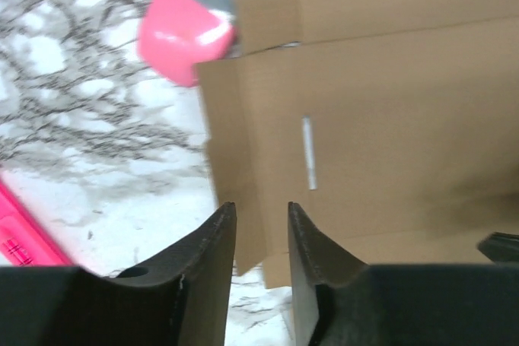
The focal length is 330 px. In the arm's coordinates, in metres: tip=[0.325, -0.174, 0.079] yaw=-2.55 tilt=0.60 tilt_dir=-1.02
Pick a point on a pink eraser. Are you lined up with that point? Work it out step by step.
Pink eraser: pixel (185, 38)
Going straight down, the gripper lands at: (261, 170)
Error right in the picture ≈ -0.037 m
Error up in the picture ≈ 0.076 m
Picture right, in the arm's axes = (cos(yaw), sin(yaw)) = (cos(-2.55), sin(-2.55)) = (-0.830, -0.558)
Picture up, in the arm's axes = (-sin(yaw), cos(yaw)) = (0.558, -0.830)
Move = error right · picture right + error up · picture up = -0.037 · (-0.830, -0.558) + 0.076 · (0.558, -0.830) = (0.073, -0.042) m
Goal = tip + move = (0.325, -0.174) + (0.073, -0.042) = (0.398, -0.216) m
Length of the move = √(0.073² + (-0.042)²) = 0.084 m
Lined up (within 0.02 m)? 0.084 ≥ 0.02, so no
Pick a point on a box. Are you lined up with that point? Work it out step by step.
Box: pixel (434, 77)
Going straight down, the gripper lands at: (261, 170)
Error right in the picture ≈ 0.103 m
Error up in the picture ≈ 0.056 m
Picture right, in the arm's axes = (cos(yaw), sin(yaw)) = (cos(-2.55), sin(-2.55)) = (-0.830, -0.558)
Picture up, in the arm's axes = (-sin(yaw), cos(yaw)) = (0.558, -0.830)
Move = error right · picture right + error up · picture up = 0.103 · (-0.830, -0.558) + 0.056 · (0.558, -0.830) = (-0.054, -0.104) m
Goal = tip + move = (0.325, -0.174) + (-0.054, -0.104) = (0.271, -0.278) m
Length of the move = √((-0.054)² + (-0.104)²) = 0.117 m
Lined up (within 0.02 m)? 0.117 ≥ 0.02, so no
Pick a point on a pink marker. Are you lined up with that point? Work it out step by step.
Pink marker: pixel (14, 233)
Going straight down, the gripper lands at: (261, 170)
Error right in the picture ≈ -0.159 m
Error up in the picture ≈ -0.039 m
Picture right, in the arm's axes = (cos(yaw), sin(yaw)) = (cos(-2.55), sin(-2.55)) = (-0.830, -0.558)
Picture up, in the arm's axes = (-sin(yaw), cos(yaw)) = (0.558, -0.830)
Move = error right · picture right + error up · picture up = -0.159 · (-0.830, -0.558) + (-0.039) · (0.558, -0.830) = (0.110, 0.121) m
Goal = tip + move = (0.325, -0.174) + (0.110, 0.121) = (0.435, -0.053) m
Length of the move = √(0.110² + 0.121²) = 0.164 m
Lined up (within 0.02 m)? 0.164 ≥ 0.02, so no
